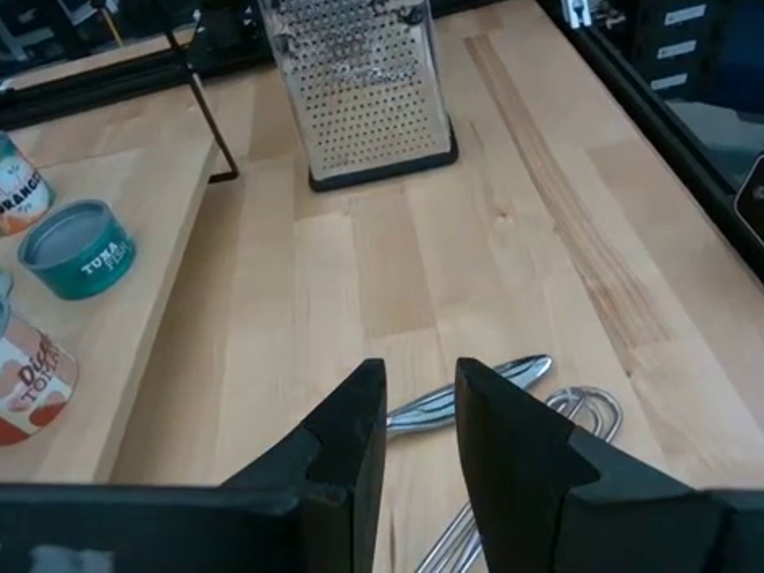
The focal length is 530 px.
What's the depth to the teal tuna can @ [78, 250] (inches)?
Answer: ~13.4 in
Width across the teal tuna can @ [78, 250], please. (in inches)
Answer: ~2.4 in
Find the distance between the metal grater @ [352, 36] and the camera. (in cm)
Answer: ~35.9 cm
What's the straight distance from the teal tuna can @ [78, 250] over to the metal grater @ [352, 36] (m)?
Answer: ~0.233 m
